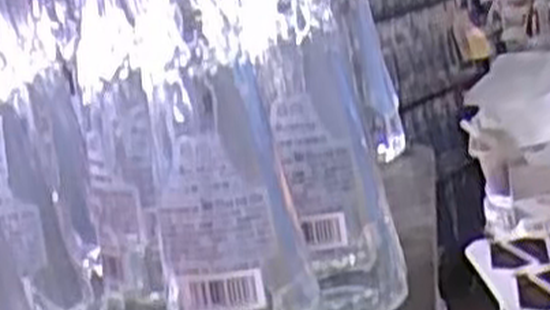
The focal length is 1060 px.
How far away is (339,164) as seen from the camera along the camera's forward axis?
1.602 feet

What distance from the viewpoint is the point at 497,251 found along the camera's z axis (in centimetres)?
113.8

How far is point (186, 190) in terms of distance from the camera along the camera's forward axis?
1.341 ft

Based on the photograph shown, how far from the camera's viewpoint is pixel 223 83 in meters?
0.419

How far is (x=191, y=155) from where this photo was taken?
1.333 ft

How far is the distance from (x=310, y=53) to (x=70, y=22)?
0.398 ft

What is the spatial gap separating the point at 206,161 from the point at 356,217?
12.9 centimetres

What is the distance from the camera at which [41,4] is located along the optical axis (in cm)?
54.9

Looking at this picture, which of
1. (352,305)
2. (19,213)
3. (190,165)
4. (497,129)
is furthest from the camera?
(497,129)

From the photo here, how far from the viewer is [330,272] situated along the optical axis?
0.550 m

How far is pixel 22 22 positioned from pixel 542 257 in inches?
29.22

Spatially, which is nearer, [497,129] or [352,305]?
[352,305]

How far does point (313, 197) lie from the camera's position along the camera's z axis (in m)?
0.483

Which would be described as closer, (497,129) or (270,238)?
(270,238)

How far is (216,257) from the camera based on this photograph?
40.8 cm

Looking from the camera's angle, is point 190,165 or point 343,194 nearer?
point 190,165

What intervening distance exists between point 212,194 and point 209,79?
45 millimetres

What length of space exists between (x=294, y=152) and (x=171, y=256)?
88 millimetres

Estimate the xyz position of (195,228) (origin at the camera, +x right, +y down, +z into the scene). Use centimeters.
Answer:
(-3.1, 2.9, 41.0)

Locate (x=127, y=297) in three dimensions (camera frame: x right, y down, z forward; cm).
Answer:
(-7.0, 6.8, 50.0)

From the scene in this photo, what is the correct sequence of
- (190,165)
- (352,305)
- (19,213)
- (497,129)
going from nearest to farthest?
(190,165) < (19,213) < (352,305) < (497,129)

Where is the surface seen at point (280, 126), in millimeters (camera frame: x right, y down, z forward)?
(2, -13, 485)

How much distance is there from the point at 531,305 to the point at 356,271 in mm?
488
